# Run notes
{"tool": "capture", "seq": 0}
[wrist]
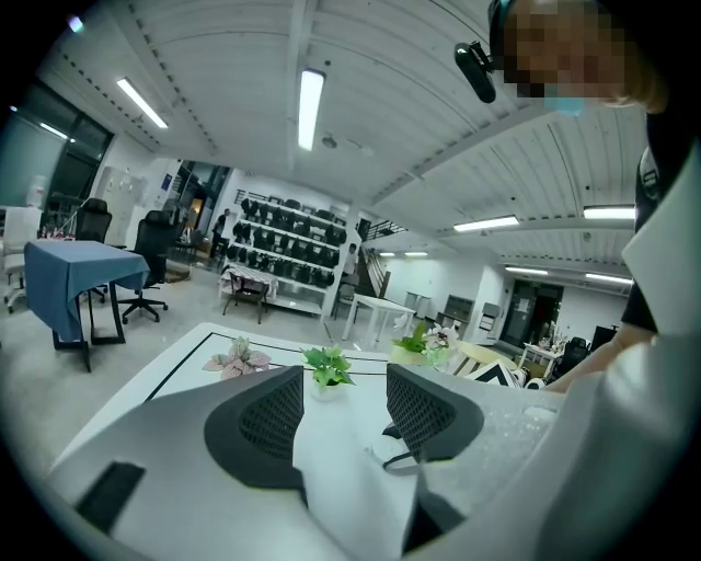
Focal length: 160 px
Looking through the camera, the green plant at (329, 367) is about 0.27 m away.
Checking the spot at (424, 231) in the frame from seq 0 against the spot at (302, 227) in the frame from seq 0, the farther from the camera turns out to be the spot at (424, 231) in the frame from seq 0.
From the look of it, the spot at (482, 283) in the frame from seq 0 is 3.83 m from the camera.
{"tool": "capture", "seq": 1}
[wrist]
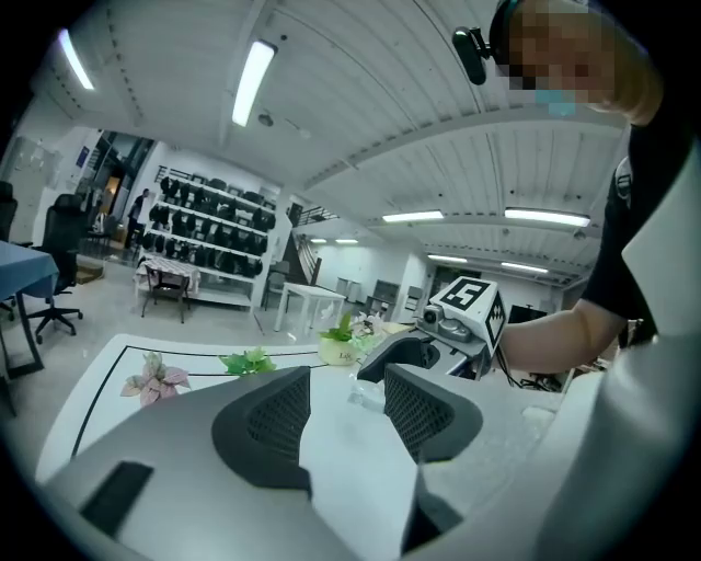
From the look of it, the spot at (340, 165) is 2.49 m from the camera.
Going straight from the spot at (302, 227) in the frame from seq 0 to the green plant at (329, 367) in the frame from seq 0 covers 2.98 m.
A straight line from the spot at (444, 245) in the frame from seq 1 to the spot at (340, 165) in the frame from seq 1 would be 4.06 m long.
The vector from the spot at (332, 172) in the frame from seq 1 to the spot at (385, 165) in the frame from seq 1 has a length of 0.94 m.
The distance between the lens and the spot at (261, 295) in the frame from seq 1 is 3.12 m.
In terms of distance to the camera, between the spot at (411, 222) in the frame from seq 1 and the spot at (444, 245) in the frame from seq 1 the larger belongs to the spot at (444, 245) in the frame from seq 1.
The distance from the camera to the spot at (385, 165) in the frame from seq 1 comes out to 2.26 m.
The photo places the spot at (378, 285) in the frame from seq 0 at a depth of 5.51 m.
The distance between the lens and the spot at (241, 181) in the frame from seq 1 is 5.15 m.
